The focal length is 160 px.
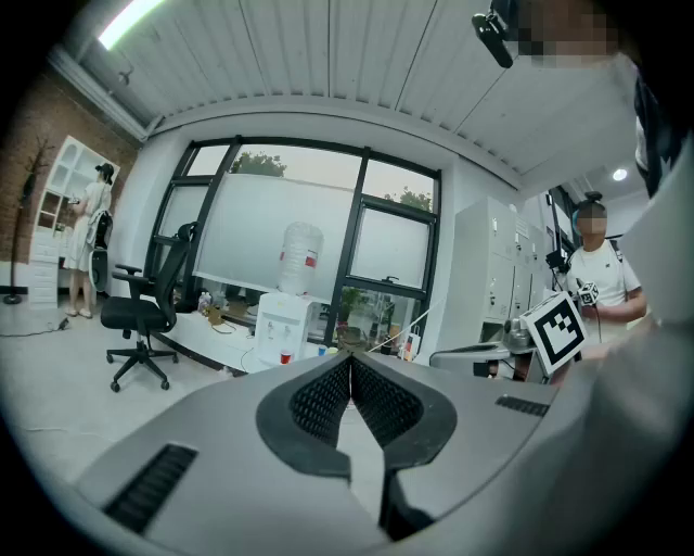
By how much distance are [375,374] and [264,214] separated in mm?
1908

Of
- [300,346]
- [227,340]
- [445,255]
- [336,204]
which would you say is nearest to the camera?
[300,346]

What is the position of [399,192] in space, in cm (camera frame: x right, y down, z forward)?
(60.0, -96.9, 172.4)

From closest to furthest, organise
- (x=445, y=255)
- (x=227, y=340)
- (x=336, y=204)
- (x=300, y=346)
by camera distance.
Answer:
(x=300, y=346)
(x=227, y=340)
(x=445, y=255)
(x=336, y=204)

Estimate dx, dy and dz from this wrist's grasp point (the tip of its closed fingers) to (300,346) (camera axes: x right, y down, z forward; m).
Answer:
(-0.307, 0.398, 0.866)

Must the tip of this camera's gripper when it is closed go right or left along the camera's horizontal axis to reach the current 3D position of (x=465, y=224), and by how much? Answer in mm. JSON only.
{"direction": "right", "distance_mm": 1040}

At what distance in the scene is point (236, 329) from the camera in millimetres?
1324

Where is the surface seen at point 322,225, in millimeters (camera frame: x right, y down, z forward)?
(-257, -525, 1623)

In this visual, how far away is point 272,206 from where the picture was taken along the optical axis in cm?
160.3

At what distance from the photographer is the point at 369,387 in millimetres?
88

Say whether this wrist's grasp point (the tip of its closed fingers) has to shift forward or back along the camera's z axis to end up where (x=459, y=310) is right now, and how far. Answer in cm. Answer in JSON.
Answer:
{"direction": "forward", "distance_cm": 103.2}

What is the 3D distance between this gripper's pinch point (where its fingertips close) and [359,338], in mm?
1619

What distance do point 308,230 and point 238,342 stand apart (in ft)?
3.578

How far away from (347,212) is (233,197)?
1.360m

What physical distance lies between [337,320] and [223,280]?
130.5cm

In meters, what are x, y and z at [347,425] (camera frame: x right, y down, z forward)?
(-0.001, 1.076, 0.942)

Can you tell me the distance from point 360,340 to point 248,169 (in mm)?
2403

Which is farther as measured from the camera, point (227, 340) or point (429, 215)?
point (429, 215)

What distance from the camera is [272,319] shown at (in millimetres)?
951

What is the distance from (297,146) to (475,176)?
2182 mm

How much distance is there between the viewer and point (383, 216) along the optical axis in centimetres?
166.4

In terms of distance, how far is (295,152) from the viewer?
5.527ft

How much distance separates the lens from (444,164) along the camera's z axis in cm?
161.6

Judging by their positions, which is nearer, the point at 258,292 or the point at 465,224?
the point at 465,224

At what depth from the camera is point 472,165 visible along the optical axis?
1.470 meters

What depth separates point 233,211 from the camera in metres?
1.572

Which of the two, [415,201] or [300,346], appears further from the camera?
[415,201]
